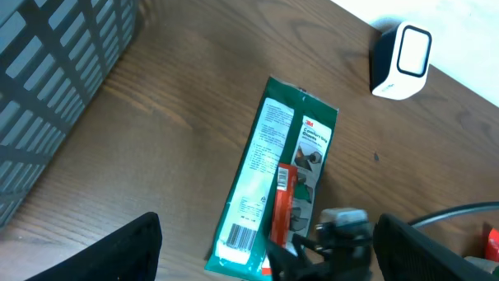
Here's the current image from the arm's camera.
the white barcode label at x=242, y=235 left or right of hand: left
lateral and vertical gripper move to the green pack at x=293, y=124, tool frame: 44mm right, 105mm down
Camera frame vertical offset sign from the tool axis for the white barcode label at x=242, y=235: down
